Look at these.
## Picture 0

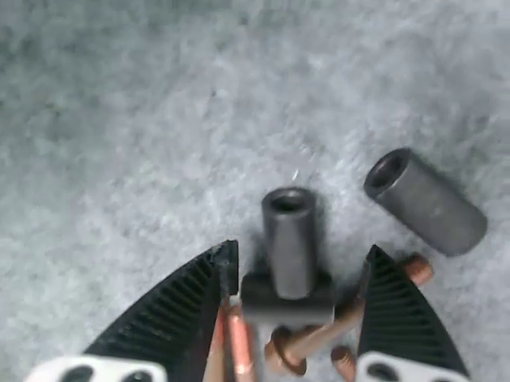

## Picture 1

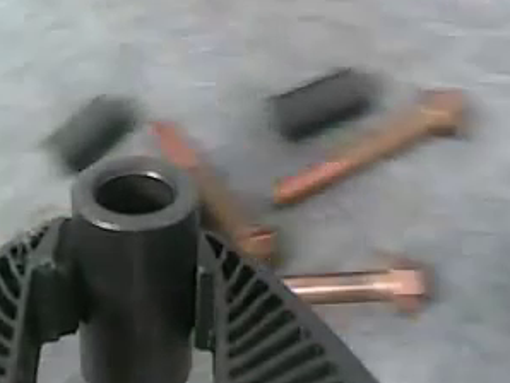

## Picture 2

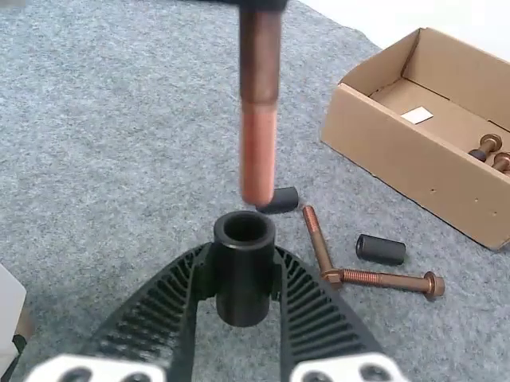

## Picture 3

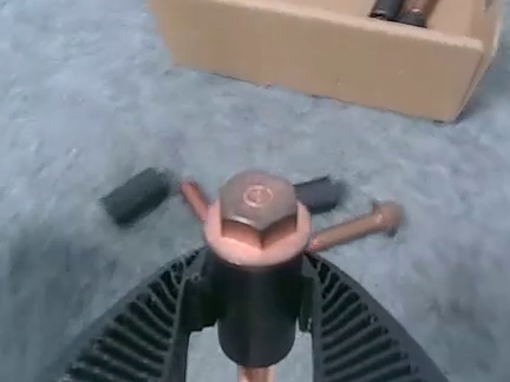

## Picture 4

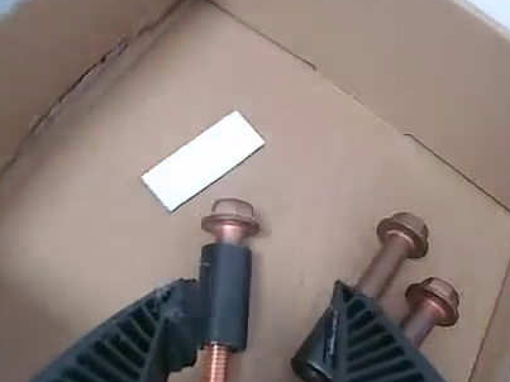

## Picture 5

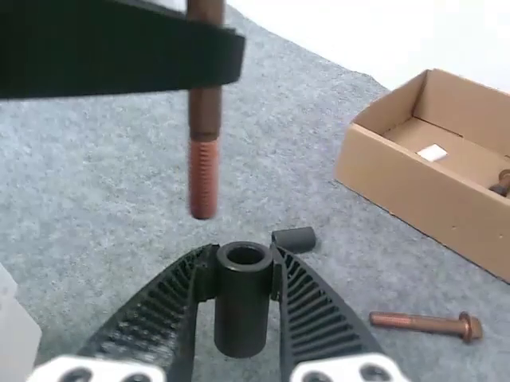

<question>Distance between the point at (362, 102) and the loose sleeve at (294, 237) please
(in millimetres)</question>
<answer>269 mm</answer>
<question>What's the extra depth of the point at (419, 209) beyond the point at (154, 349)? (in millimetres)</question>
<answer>234 mm</answer>
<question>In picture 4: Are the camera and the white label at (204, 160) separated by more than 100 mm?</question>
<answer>yes</answer>
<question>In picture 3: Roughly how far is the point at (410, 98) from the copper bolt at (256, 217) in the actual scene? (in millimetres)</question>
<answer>218 mm</answer>
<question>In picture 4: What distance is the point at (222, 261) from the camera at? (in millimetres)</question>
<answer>193 mm</answer>
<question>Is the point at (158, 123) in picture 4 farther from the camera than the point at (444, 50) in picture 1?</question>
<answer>no</answer>
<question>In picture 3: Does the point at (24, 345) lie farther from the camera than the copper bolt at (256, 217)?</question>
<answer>yes</answer>
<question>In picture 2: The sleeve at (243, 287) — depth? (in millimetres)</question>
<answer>120 mm</answer>
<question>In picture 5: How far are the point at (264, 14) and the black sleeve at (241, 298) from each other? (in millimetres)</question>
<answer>630 mm</answer>
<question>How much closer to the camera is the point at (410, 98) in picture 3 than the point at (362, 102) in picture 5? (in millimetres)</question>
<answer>184 mm</answer>
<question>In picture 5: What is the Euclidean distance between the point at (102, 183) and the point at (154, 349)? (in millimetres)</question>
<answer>290 mm</answer>
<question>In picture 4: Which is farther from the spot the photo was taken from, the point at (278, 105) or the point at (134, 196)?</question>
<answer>the point at (278, 105)</answer>
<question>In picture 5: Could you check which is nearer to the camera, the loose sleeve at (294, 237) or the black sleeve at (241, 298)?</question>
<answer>the black sleeve</answer>
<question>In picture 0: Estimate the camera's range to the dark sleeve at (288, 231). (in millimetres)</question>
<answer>114 mm</answer>
